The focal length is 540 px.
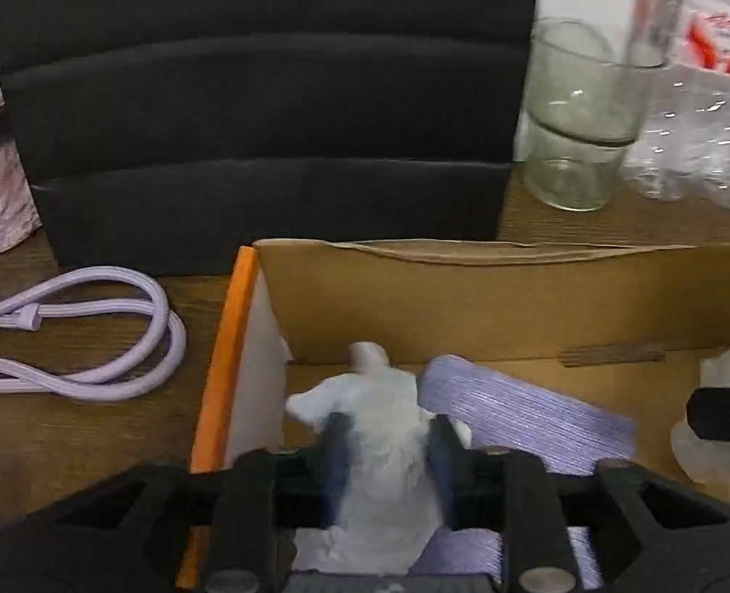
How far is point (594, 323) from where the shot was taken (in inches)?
8.89

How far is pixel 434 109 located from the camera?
9.15 inches

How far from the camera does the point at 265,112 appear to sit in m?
0.233

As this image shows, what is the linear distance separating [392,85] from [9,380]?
0.238 meters

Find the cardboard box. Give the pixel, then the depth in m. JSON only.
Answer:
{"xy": [539, 273], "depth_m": 0.204}

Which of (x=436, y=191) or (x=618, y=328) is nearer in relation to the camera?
(x=618, y=328)

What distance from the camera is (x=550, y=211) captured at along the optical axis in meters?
0.330

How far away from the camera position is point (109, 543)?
6.4cm

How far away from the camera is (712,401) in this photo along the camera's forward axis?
14.8 centimetres

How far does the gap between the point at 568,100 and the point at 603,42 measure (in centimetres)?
7.2

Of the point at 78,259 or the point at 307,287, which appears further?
the point at 78,259

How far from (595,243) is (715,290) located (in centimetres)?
10.4

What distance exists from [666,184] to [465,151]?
204mm

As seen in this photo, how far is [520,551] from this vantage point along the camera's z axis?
6.5 centimetres

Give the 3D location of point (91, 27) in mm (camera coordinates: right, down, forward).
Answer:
(-124, -120, 197)

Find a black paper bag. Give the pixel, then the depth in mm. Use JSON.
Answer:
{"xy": [258, 28], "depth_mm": 206}

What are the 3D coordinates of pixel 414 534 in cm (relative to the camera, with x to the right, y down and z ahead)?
(1.3, 6.4, 13.4)

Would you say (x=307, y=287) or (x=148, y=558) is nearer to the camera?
(x=148, y=558)

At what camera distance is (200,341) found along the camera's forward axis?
0.258 metres

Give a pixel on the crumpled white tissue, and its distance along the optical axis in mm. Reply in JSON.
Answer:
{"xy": [384, 431], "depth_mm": 130}
